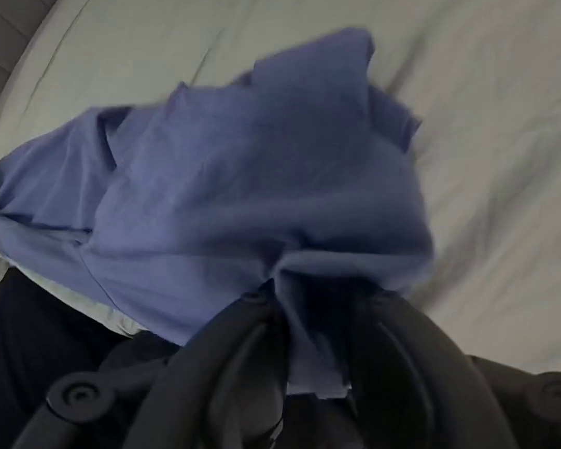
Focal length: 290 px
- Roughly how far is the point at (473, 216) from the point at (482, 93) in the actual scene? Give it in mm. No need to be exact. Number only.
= 75
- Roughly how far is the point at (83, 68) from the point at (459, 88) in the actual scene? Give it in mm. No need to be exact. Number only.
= 448
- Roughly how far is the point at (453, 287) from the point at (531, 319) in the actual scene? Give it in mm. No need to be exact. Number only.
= 48
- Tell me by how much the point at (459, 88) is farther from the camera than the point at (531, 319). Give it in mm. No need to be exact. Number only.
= 26
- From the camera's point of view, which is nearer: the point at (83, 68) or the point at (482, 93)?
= point at (482, 93)
